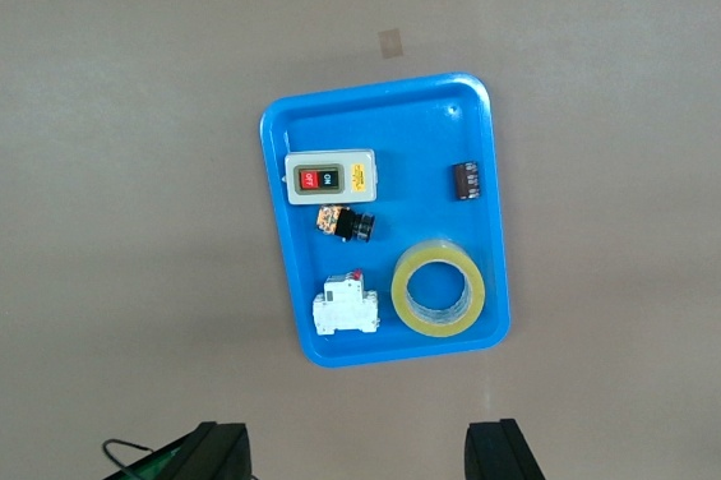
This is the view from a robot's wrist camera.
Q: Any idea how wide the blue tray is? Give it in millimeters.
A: 264
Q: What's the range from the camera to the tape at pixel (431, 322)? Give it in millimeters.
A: 604
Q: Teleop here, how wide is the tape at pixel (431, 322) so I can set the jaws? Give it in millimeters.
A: 109
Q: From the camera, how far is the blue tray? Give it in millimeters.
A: 588
